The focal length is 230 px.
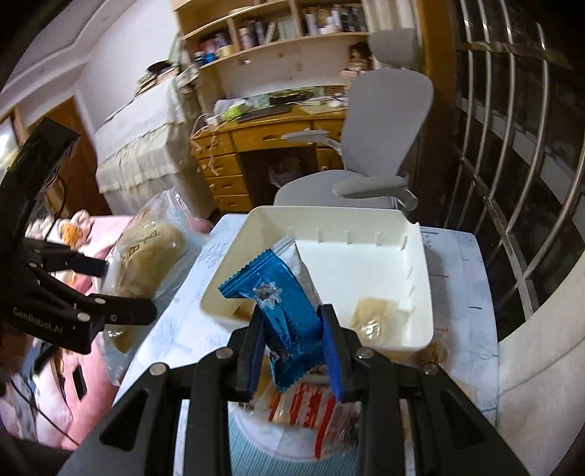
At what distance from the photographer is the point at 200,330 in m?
0.378

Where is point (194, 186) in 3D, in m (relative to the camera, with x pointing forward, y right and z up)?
(1.518, -0.741, 0.491)

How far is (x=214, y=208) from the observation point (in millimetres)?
1730

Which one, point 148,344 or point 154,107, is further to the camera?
point 154,107

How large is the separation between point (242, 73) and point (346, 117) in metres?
1.033

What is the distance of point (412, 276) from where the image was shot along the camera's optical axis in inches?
13.72

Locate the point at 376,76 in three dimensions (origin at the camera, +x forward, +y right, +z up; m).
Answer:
(0.676, 0.342, 0.726)

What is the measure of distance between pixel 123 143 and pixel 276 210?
1899 mm

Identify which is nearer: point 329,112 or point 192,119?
point 329,112

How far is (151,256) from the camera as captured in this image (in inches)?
5.12

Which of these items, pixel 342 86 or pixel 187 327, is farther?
pixel 342 86

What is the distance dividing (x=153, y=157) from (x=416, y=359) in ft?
5.905

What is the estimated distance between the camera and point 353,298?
36.9cm

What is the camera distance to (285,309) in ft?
0.342

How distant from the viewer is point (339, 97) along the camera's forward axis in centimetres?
118.1

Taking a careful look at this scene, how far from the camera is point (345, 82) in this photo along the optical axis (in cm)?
113.7

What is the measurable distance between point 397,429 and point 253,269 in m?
0.093
